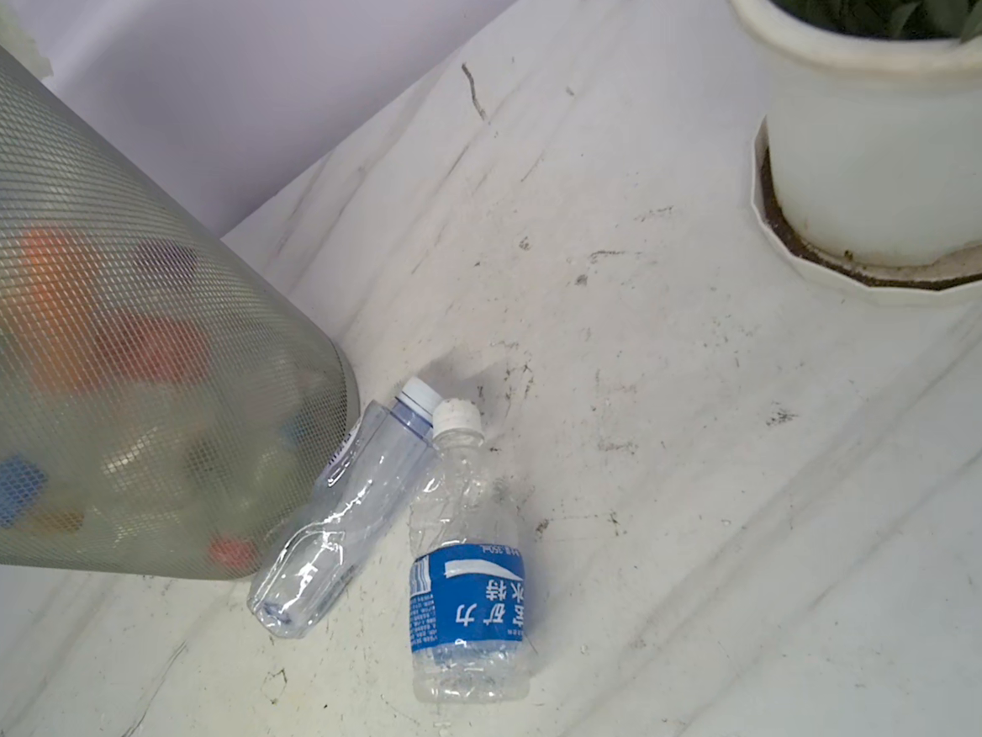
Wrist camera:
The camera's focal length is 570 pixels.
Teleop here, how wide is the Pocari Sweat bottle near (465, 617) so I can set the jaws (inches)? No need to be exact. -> 2 in.
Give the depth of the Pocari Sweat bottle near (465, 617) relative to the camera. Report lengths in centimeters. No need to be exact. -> 29 cm.
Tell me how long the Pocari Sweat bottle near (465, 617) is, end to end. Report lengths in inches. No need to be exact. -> 6 in.
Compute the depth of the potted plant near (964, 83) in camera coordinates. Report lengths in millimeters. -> 176 mm.
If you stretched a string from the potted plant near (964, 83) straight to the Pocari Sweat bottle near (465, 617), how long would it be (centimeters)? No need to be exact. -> 26 cm.
